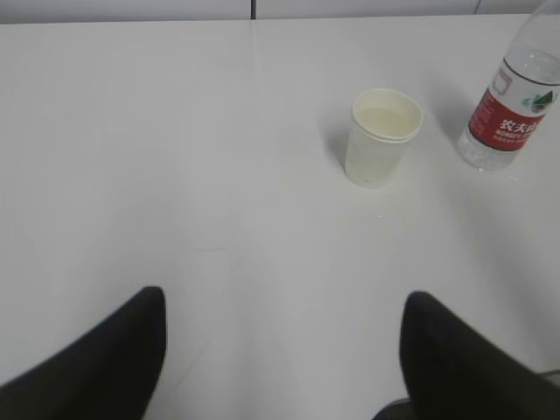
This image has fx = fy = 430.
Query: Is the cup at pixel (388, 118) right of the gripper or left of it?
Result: right
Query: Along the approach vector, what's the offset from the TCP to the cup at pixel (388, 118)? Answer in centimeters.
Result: 33.1 centimeters
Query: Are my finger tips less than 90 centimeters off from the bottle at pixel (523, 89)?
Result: yes
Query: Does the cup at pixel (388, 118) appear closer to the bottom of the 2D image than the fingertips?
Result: no
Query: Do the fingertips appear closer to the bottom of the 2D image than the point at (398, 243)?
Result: yes
